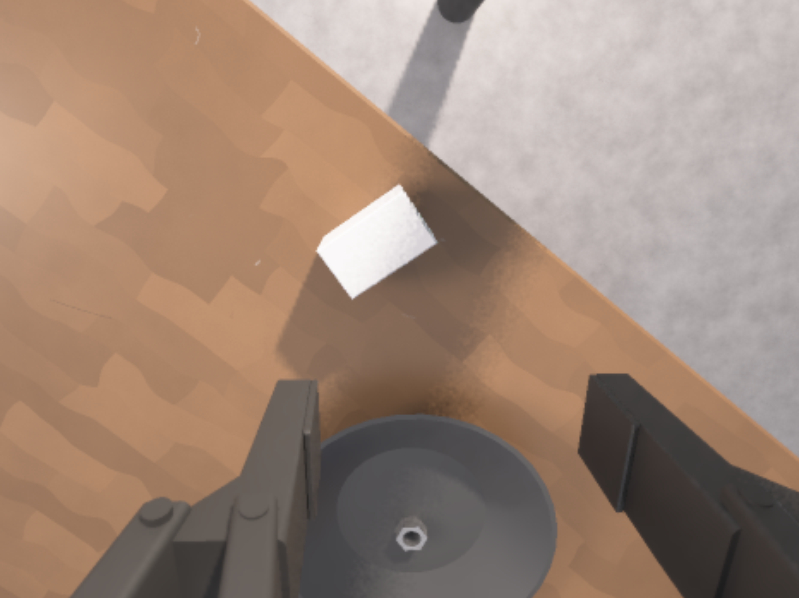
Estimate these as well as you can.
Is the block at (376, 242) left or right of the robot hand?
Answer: Left.
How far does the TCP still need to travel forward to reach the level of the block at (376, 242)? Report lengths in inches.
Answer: Approx. 4.3 inches.
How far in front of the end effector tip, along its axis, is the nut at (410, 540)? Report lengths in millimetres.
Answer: Approx. 123 millimetres.
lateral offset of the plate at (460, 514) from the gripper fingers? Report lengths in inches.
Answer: Right: 1.5 inches.
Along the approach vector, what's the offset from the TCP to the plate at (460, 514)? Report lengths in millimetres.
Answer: Approx. 127 millimetres.
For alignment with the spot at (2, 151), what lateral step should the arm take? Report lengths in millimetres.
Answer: Left: 202 millimetres.
